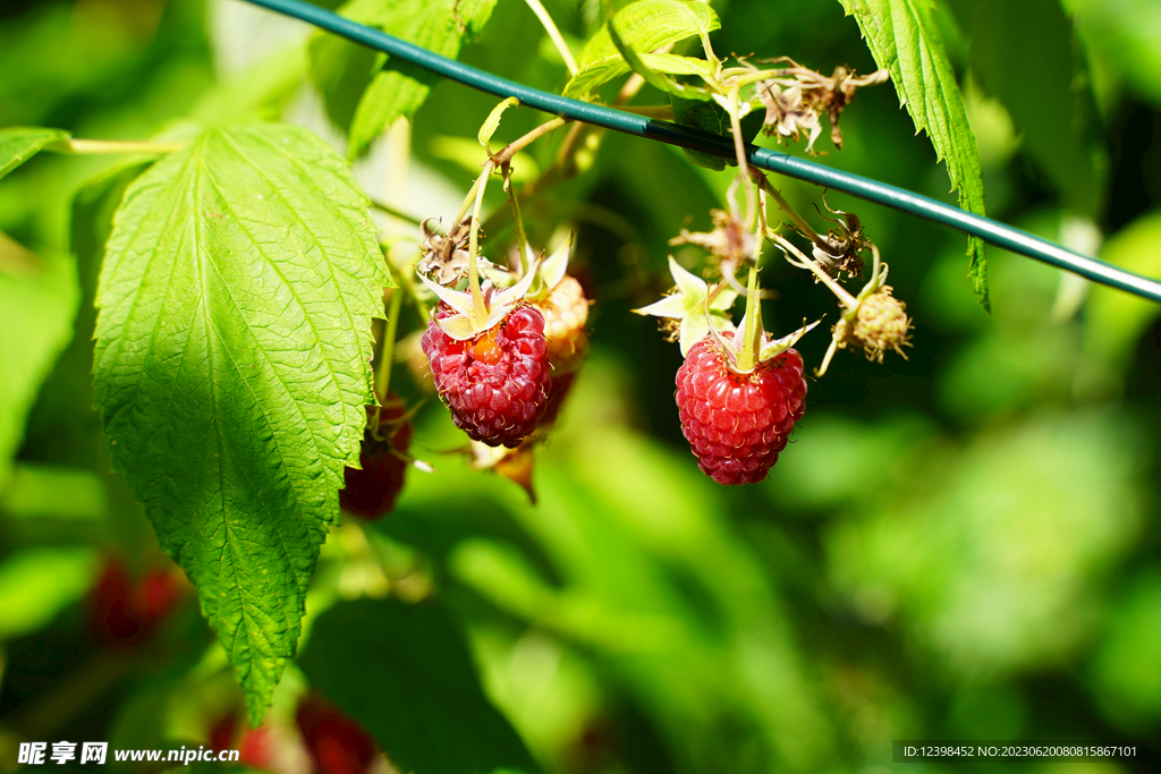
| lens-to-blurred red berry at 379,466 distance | 0.154 m |
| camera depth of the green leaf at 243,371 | 0.131 m |
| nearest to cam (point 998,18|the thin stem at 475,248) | the thin stem at 475,248 |
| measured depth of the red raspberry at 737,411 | 0.127 m |
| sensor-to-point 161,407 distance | 0.131 m |
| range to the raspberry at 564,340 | 0.142 m |
